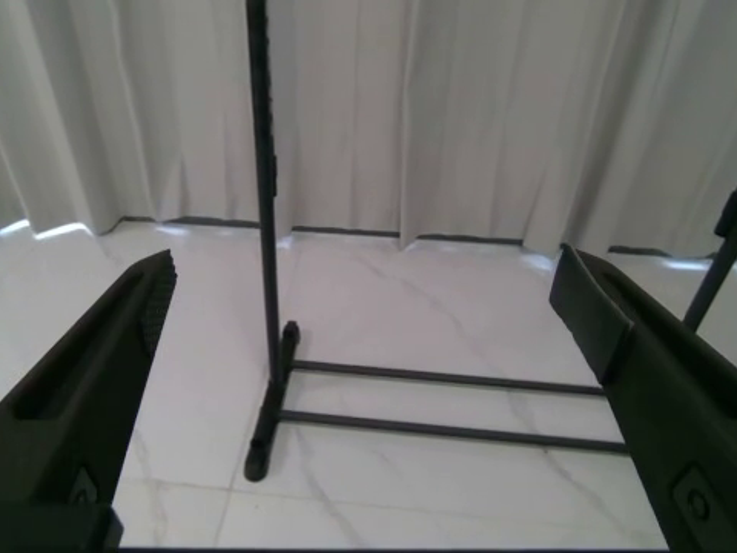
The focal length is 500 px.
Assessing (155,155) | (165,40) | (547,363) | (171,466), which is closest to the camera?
(171,466)

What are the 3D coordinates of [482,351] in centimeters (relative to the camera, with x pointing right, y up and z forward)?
(26.5, -17.5, 119.2)

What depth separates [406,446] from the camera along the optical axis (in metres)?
0.948

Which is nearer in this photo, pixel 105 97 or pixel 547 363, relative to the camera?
pixel 547 363

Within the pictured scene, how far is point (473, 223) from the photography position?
5.196 feet

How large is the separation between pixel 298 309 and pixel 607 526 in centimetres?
78.2

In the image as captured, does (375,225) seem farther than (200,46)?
Yes

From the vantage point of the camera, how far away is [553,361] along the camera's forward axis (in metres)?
1.180

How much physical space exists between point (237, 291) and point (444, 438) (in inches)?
26.06

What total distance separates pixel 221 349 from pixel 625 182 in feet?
3.741

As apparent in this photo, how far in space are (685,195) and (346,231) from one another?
3.186 ft

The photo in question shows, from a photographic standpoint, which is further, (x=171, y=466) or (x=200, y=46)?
(x=200, y=46)

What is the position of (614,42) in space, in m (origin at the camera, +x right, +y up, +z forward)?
(0.597, 0.570, 1.262)

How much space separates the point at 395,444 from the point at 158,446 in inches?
17.48

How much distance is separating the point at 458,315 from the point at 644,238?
2.271 feet

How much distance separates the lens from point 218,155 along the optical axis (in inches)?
58.12

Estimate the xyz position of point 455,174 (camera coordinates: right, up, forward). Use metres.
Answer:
(0.255, 0.302, 1.509)

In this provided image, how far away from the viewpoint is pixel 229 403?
1.001 metres

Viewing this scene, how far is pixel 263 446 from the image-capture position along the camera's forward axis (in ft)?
2.865

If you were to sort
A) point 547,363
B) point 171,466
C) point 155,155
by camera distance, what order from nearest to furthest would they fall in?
point 171,466 → point 547,363 → point 155,155

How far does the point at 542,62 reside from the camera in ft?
4.322

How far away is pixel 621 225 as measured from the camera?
1.551 m

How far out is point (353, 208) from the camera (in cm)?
157.2
